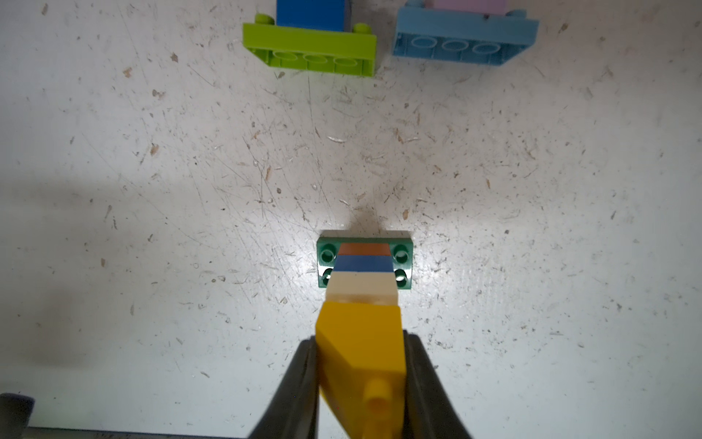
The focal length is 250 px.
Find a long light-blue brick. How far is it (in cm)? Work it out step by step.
Location: (465, 37)
Endpoints: (396, 26), (534, 41)
Size in pixels = sqrt((534 - 396)^2 + (41 - 26)^2) = 139 px
Real size ≈ 6.6 cm
Depth = focal length * real size / size in pixels = 250 * 6.6 / 139 = 11.9 cm
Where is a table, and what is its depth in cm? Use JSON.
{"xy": [152, 171], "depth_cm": 16.8}
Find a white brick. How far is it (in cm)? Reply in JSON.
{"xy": [361, 289], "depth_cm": 10.4}
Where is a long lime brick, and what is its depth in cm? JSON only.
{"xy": [309, 48], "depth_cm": 12.2}
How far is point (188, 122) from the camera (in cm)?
16.0
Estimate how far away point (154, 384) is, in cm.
20.3
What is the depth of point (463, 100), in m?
0.153
